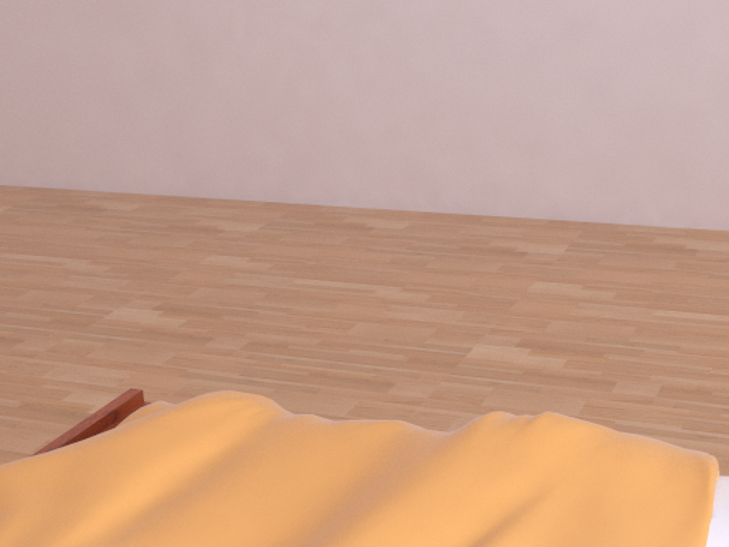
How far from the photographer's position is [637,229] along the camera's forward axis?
3.01m

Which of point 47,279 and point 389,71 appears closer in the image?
point 47,279

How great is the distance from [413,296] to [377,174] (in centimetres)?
71

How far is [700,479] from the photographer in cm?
117

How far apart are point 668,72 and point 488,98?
46 centimetres

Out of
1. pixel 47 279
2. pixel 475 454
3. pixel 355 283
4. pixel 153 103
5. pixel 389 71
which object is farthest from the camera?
pixel 153 103

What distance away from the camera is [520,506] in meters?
1.14

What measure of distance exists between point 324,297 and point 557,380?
0.67m

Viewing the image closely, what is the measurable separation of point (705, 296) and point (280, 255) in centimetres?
102

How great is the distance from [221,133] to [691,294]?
1.47 m

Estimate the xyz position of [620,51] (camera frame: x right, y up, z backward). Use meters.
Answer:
(0.61, 0.53, -2.92)

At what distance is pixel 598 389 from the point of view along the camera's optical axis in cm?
216

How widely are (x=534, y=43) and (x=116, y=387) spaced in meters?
1.34

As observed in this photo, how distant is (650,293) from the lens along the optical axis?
2.58 meters

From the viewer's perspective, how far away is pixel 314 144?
3.36 metres

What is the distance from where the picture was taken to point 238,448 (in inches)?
52.3

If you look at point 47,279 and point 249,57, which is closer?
point 47,279

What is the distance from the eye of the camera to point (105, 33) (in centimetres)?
353

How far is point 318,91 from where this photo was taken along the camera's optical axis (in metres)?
3.30

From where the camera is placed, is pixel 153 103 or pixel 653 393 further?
pixel 153 103

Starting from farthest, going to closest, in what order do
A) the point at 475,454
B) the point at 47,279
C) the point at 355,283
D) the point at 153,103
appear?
the point at 153,103 > the point at 47,279 > the point at 355,283 > the point at 475,454

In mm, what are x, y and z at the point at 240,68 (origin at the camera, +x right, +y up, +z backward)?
(-333, 553, -3378)

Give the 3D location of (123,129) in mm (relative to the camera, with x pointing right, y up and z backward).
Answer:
(-684, 412, -3606)
